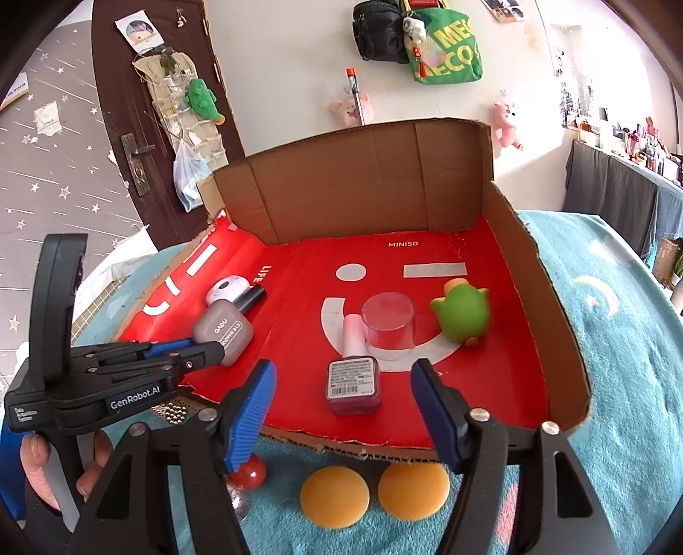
> The spot occupied by the green toy at 463,315 is where the nail polish bottle at 352,376 needs to end up; what move in the camera's left/right, up/down and forward/back directions gets it there?
7.8cm to the right, 3.8cm up, 0.8cm forward
> The cardboard box at 423,176 won't move. To reach it, does the nail polish bottle at 352,376 go up or down in the image?
Up
> Would you say the cardboard box at 423,176 is closer to the viewer than the green toy at 463,315, or farther from the viewer?
Farther
> Is the nail polish bottle at 352,376 thinner than 1.5cm in width? Reply YES or NO.
NO
